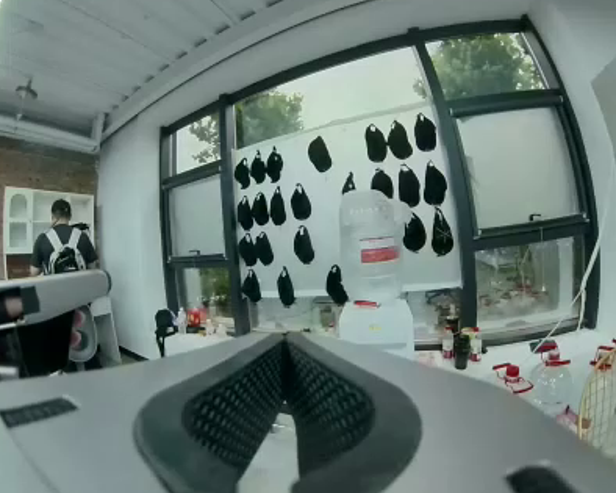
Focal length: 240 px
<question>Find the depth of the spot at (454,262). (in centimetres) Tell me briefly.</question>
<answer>The range from the camera to the spot at (454,262) is 136.1cm.</answer>
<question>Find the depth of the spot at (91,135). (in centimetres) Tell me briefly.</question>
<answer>The range from the camera to the spot at (91,135) is 203.5cm.</answer>
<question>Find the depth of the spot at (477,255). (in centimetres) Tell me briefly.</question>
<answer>The range from the camera to the spot at (477,255) is 131.0cm.</answer>
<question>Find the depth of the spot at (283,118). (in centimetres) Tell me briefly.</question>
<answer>The range from the camera to the spot at (283,118) is 172.3cm.</answer>
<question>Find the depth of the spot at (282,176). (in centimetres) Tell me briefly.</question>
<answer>The range from the camera to the spot at (282,176) is 174.3cm.</answer>
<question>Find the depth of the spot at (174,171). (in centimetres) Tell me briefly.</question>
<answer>The range from the camera to the spot at (174,171) is 220.3cm.</answer>
